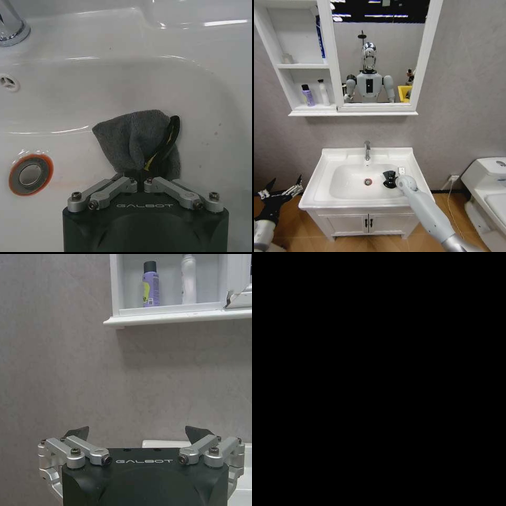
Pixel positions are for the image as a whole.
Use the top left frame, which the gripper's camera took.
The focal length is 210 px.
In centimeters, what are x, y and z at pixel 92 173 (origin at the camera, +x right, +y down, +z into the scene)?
(-4.8, 6.8, 29.3)

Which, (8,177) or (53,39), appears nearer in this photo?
(53,39)

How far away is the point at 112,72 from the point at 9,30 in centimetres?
15.1

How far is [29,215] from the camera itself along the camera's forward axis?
276 millimetres

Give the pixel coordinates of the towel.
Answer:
(135, 138)

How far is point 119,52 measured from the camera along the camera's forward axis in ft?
0.808

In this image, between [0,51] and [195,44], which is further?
[0,51]

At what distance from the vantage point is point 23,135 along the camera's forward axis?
332mm

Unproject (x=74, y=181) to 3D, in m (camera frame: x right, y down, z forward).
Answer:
(-0.073, 0.078, 0.292)

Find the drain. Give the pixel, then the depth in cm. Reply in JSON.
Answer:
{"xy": [31, 175], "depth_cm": 31.0}

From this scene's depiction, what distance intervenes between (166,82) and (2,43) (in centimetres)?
22.5

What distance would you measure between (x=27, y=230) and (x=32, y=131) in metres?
0.144

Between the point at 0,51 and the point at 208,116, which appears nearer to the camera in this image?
the point at 208,116

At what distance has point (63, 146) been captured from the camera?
320 mm

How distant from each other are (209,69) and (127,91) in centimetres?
9.9

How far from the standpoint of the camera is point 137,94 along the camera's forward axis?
0.258 m

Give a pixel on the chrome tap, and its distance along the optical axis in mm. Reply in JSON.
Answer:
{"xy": [6, 23], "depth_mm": 264}

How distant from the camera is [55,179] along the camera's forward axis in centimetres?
29.9

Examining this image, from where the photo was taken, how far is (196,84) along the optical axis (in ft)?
0.714

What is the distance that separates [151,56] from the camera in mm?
237
